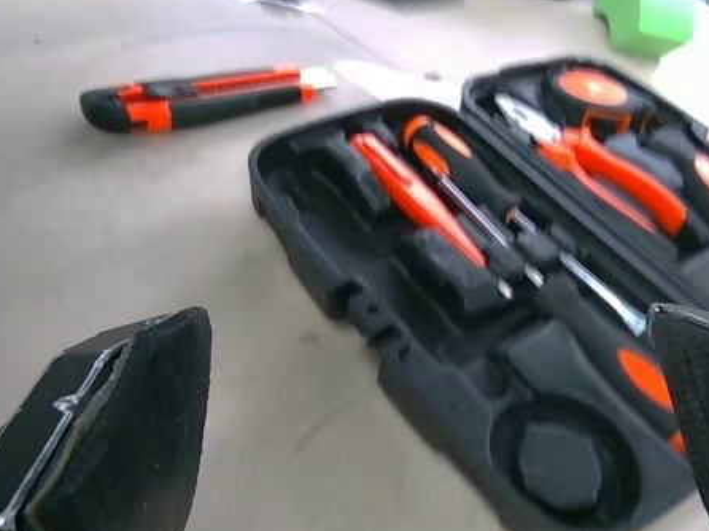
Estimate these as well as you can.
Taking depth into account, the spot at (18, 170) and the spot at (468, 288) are 21.8 cm apart.
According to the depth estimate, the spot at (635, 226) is 30.2 cm from the camera.
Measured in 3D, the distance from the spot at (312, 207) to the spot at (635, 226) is 15.5 cm.
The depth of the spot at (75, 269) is 26.8 cm.
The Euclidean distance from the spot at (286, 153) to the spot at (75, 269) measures 10.6 cm.
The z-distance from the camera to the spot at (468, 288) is 25.6 cm.
